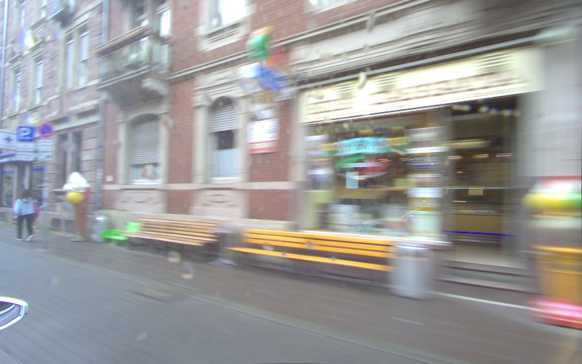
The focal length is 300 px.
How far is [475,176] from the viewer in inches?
279

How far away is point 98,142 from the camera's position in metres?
9.84

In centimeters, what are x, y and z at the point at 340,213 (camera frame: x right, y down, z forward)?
(99, 50, 599)

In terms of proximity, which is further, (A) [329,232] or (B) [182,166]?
(B) [182,166]

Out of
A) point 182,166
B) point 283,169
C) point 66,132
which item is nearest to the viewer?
point 283,169

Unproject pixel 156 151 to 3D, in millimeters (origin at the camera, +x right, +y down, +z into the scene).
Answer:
(-3930, -1004, 8694)

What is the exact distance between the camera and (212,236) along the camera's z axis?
668cm

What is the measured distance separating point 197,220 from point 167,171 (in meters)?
1.83

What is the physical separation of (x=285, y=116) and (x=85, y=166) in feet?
26.4

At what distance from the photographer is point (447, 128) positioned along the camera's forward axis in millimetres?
5007

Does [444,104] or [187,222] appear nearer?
[444,104]

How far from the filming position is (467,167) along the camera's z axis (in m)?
7.23

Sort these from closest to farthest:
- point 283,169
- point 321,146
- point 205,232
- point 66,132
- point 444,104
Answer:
point 444,104 → point 321,146 → point 283,169 → point 205,232 → point 66,132

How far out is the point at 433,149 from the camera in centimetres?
469

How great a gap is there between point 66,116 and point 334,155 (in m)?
10.6

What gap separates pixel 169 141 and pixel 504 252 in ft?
27.4

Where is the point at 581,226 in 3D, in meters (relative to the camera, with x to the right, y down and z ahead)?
(3.18, 0.41, 3.25)

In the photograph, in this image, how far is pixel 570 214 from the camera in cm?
335

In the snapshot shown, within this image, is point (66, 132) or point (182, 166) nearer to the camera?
point (182, 166)

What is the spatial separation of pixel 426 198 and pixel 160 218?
6.41 meters

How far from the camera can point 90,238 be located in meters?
9.17

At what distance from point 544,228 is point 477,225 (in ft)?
11.4

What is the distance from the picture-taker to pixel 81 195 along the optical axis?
8.99m
